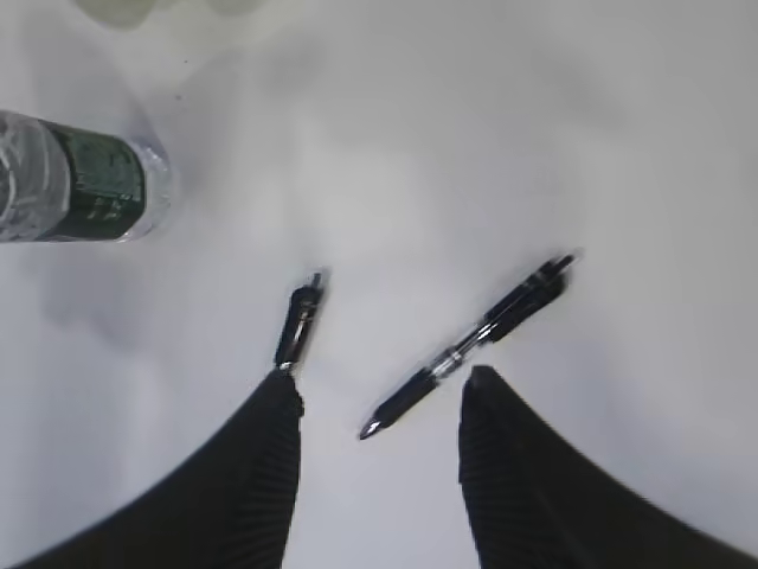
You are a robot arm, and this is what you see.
Is the pens at (x=297, y=321) less than 300 mm from the gripper's fingertips?
=> Yes
